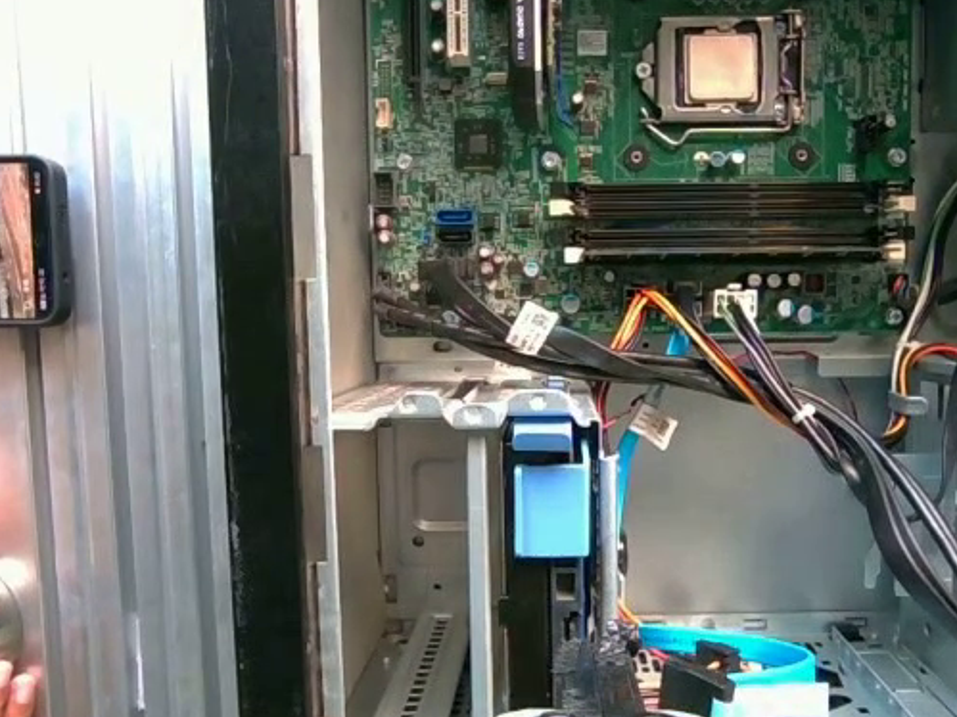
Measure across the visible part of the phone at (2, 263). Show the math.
Real size ≈ 7.8 cm
Endpoints: (2, 156), (2, 324)
Apparent size = 324 - 156 = 168 px
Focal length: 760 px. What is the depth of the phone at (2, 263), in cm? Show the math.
Depth = focal length × real size / apparent size = 760 × 7.8 / 168 = 35.3 cm
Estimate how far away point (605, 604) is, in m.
0.22
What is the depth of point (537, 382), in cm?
32.9
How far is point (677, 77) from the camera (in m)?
0.34
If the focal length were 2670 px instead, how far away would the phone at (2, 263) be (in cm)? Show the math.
Depth = focal length × real size / apparent size = 2670 × 7.8 / 168 = 124.0 cm
